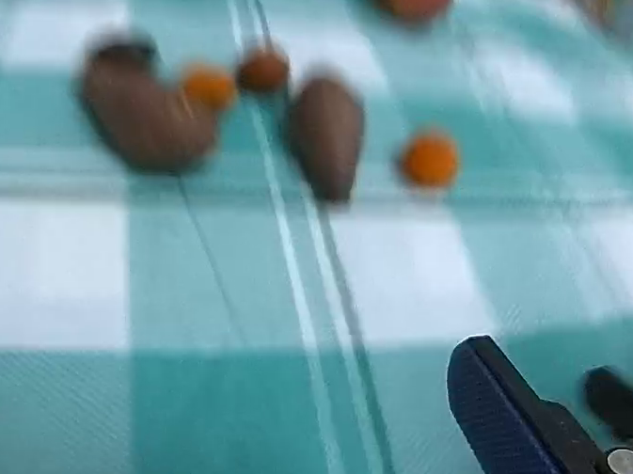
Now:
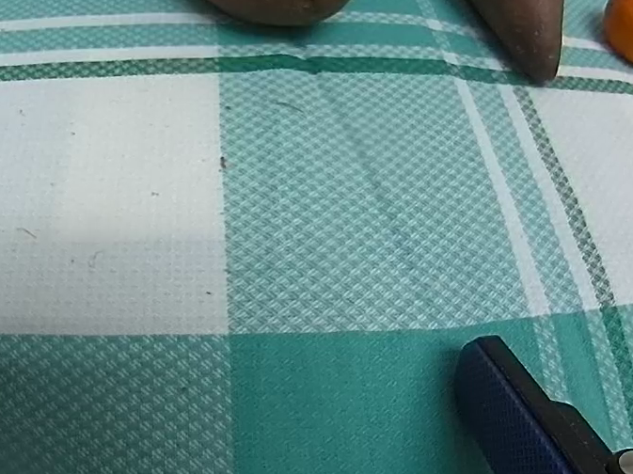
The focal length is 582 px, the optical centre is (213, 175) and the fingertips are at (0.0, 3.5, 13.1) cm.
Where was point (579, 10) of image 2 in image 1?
[385, 145]
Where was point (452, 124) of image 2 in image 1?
[269, 233]
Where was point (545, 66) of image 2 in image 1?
[340, 195]
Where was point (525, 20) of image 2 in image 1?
[328, 166]
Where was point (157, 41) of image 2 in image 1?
[88, 171]
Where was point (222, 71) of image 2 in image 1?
[127, 195]
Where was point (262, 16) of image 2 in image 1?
[152, 163]
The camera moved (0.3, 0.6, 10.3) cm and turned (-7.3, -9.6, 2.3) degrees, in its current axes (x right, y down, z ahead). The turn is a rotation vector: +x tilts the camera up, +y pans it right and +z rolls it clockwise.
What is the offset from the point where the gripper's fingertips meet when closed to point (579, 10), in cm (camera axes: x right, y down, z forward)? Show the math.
Match in image 1: (385, 145)
Lens distortion: too large to triangulate
Depth: about 19.2 cm
Right of the camera: about 14.6 cm
Down from the camera: about -6.6 cm
Offset = (right, down, depth) - fingertips = (14.6, -6.6, 19.2) - (0.0, 3.5, 13.1) = (14.6, -10.1, 6.1) cm
Between the fingers? no
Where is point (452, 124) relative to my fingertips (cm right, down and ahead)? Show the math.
Match in image 1: (269, 233)
Lens distortion: too large to triangulate
Depth: about 15.1 cm
Right of the camera: about 6.6 cm
Down from the camera: about -1.4 cm
Offset = (right, down, depth) - fingertips = (6.6, -1.4, 15.1) - (0.0, 3.5, 13.1) = (6.6, -4.9, 2.0) cm
Between the fingers? no
